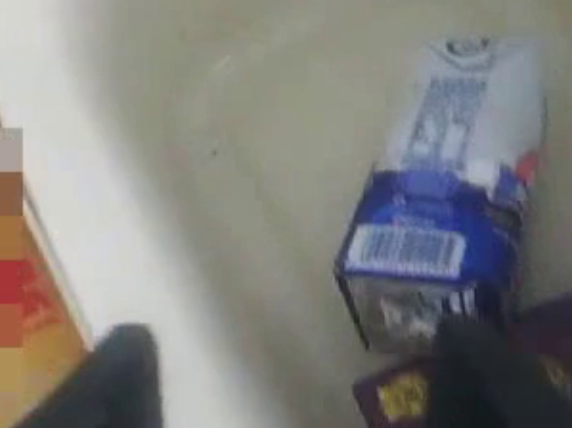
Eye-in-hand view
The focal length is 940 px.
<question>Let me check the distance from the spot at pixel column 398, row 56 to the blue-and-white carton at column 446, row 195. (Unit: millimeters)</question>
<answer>119 millimeters</answer>
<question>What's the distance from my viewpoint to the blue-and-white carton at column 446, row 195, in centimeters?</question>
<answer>26.9 centimeters</answer>
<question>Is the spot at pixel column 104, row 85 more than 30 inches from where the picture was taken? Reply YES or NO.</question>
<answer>NO</answer>
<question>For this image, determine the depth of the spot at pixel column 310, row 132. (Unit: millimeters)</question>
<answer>372 millimeters</answer>
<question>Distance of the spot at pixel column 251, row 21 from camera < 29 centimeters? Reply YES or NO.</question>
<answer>NO</answer>
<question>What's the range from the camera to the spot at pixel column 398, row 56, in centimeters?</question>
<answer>37.3 centimeters</answer>
